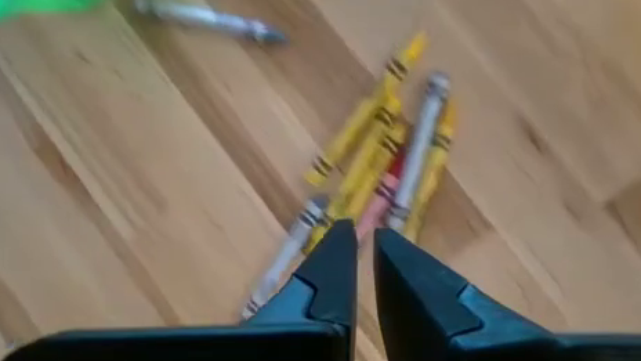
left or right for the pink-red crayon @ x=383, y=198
Relative to the gripper, the pink-red crayon @ x=383, y=198 is on the right.

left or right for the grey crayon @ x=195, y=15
Relative to the gripper, the grey crayon @ x=195, y=15 is on the left.

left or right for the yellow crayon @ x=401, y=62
Relative to the gripper, the yellow crayon @ x=401, y=62 is on the right.

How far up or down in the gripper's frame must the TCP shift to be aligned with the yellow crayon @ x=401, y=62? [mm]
The up/down offset of the yellow crayon @ x=401, y=62 from the tool axis, in the tool frame, is 26 mm up.

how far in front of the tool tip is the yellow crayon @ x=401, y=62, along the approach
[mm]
Along where the gripper points, the separation between its tips and the yellow crayon @ x=401, y=62 is 129 mm.

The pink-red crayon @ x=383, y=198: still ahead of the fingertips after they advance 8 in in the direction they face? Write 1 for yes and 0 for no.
0

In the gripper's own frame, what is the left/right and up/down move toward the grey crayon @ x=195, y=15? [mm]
The in-plane displacement from the gripper axis to the grey crayon @ x=195, y=15 amounts to 86 mm left and 47 mm up.

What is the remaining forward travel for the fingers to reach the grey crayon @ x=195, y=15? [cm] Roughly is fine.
The forward distance from the fingertips along the approach axis to the grey crayon @ x=195, y=15 is 16 cm.

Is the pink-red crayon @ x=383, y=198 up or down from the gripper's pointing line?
For pointing at the pink-red crayon @ x=383, y=198, the required vertical shift in the end effector's frame is down.

